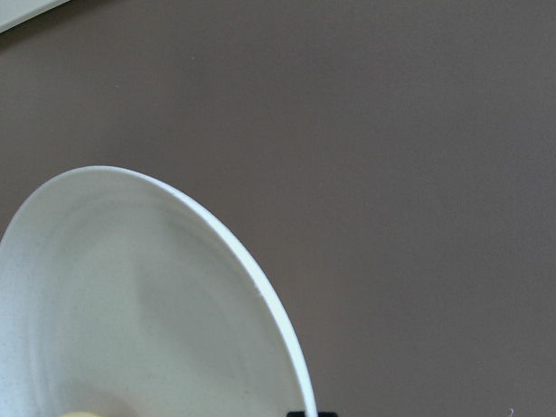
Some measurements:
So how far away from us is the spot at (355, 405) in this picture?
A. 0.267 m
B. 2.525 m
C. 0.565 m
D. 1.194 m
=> A.
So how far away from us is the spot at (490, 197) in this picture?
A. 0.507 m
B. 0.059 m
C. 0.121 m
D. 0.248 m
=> D.
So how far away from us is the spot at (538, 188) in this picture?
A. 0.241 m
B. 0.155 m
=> A.
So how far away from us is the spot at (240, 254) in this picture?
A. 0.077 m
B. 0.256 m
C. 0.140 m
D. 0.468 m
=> B.
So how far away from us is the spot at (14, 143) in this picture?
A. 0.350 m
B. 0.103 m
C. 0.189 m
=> A.
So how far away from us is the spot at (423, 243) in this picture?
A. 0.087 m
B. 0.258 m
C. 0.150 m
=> B.
